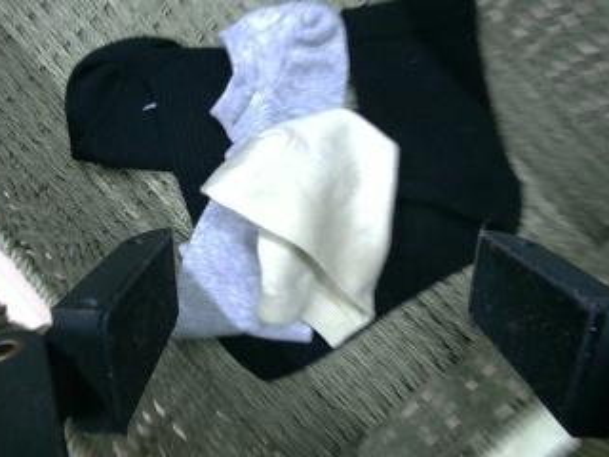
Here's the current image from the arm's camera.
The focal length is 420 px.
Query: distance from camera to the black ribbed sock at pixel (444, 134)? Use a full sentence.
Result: The black ribbed sock at pixel (444, 134) has a depth from the camera of 0.229 m.
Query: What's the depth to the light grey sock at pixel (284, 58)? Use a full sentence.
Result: The z-distance from the camera to the light grey sock at pixel (284, 58) is 0.213 m.
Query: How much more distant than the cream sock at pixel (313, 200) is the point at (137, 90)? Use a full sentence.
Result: The depth gap between the cream sock at pixel (313, 200) and the farther point at (137, 90) is 0.036 m.
